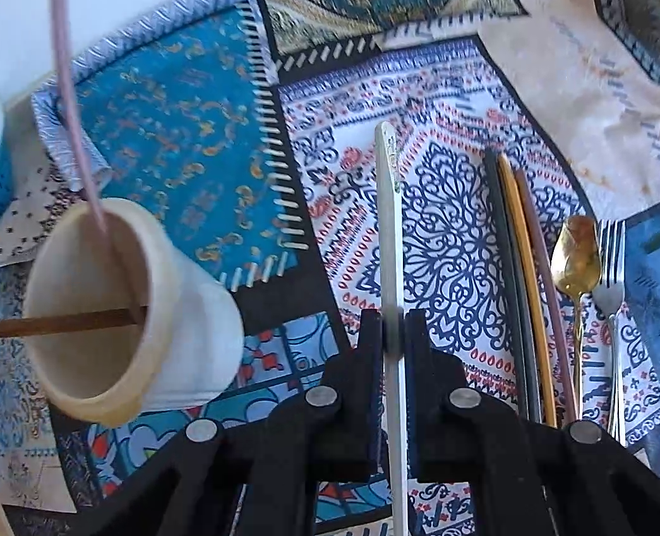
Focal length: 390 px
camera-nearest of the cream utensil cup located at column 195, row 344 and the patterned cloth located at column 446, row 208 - the cream utensil cup
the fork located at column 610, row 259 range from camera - 19 cm
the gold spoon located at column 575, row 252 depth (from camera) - 20 cm
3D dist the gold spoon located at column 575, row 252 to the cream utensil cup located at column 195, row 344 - 21 cm
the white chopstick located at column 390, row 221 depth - 13 cm
